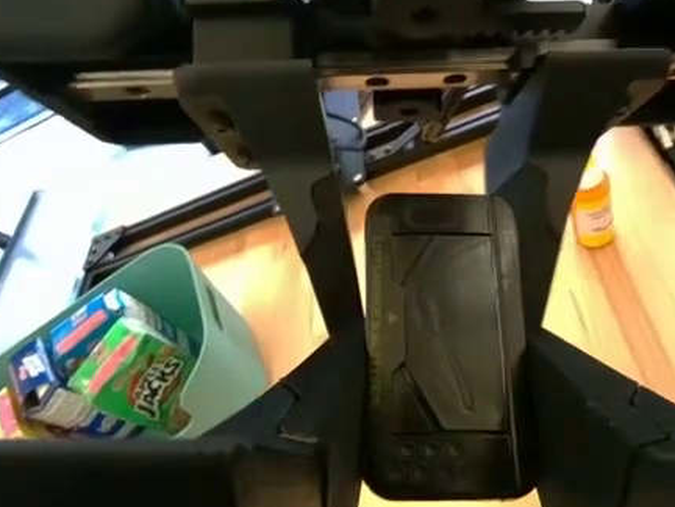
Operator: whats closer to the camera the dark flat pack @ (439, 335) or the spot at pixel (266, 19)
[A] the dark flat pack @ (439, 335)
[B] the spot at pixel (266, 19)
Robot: A
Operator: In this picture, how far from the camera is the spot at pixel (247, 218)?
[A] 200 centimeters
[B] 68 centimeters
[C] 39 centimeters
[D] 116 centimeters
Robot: B
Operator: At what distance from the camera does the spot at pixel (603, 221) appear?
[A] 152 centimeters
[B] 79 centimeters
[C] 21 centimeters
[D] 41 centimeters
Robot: D
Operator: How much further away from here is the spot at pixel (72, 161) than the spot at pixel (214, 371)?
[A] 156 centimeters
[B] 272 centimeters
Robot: B
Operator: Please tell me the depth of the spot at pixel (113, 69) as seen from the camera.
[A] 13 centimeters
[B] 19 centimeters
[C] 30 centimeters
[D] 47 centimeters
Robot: A
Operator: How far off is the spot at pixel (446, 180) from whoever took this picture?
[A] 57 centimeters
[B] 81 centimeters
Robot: A
